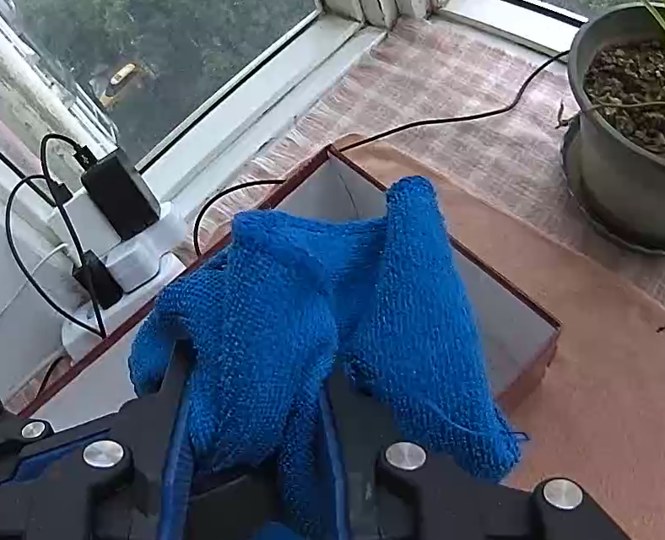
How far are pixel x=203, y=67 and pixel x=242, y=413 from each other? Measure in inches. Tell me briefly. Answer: It's about 17.9 in.
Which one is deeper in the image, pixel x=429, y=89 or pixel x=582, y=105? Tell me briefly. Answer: Looks like pixel x=429, y=89.
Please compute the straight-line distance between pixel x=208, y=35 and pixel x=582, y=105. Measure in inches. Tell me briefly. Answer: Estimated: 13.8 in.
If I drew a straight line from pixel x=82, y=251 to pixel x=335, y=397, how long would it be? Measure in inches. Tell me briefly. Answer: The distance is about 14.2 in.
